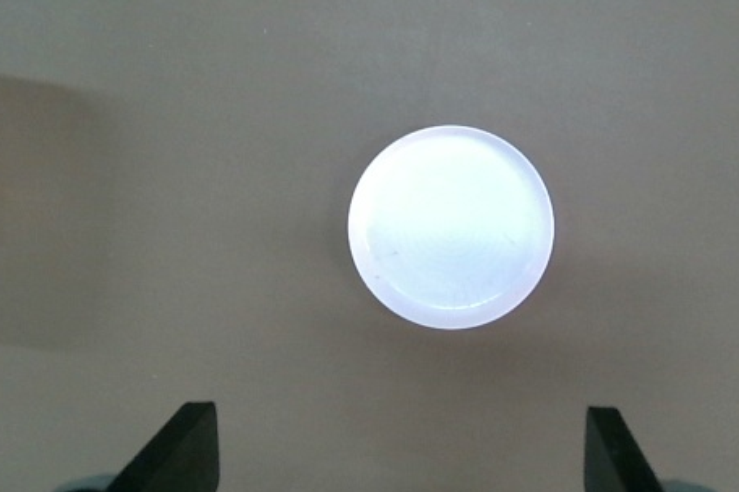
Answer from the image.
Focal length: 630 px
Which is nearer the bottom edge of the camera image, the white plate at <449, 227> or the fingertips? the fingertips
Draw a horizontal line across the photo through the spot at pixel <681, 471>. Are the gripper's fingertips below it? no
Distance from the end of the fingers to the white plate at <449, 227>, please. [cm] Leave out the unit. 41.7
